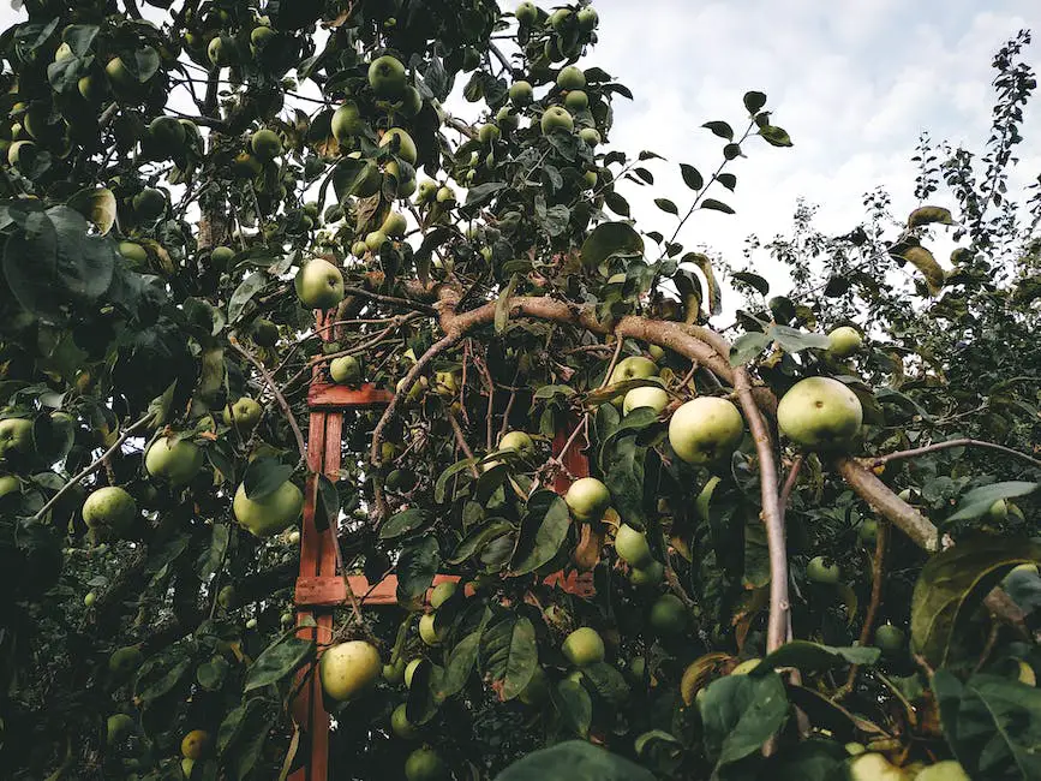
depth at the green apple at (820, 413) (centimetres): 75.9
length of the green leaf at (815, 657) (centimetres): 8.1
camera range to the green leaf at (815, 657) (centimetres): 52.5
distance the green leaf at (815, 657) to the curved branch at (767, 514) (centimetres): 18.7
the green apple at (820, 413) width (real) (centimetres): 7.8
